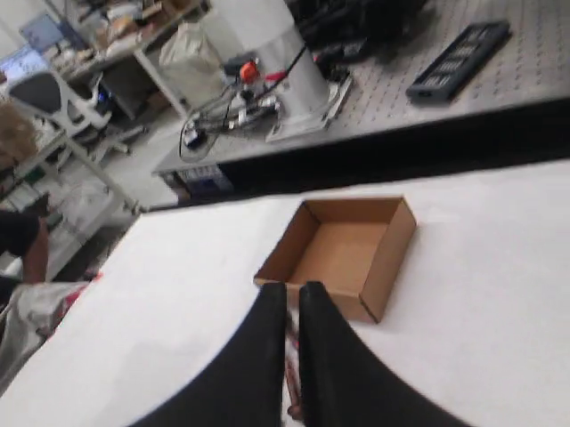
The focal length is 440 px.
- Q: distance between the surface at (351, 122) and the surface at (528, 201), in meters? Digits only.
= 0.290
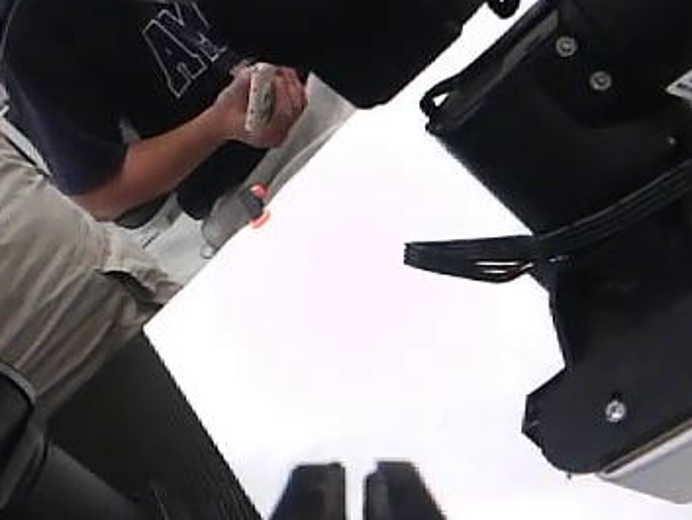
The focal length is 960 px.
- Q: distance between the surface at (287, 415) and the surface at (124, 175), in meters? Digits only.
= 0.706
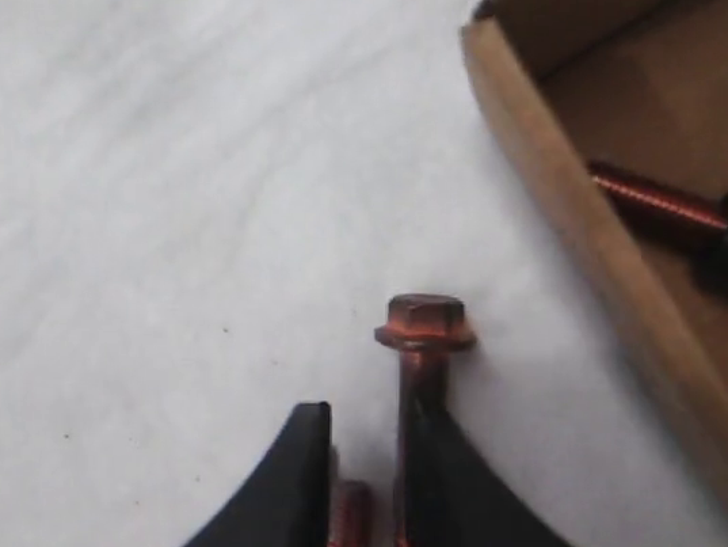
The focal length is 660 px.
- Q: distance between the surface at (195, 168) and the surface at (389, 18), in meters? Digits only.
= 0.055
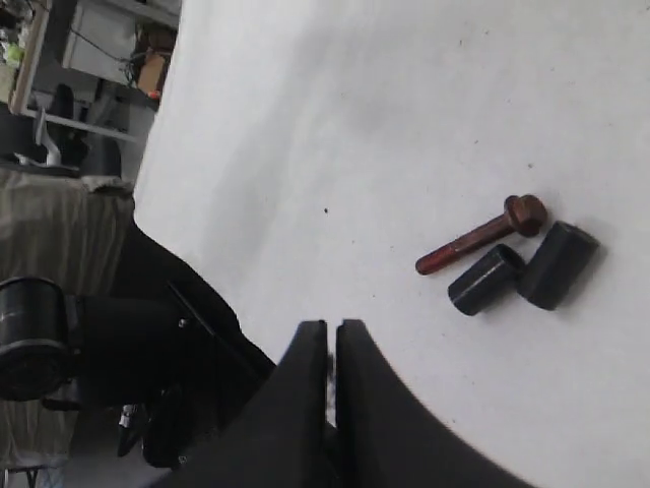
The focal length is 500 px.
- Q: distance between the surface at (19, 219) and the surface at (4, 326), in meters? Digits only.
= 0.341
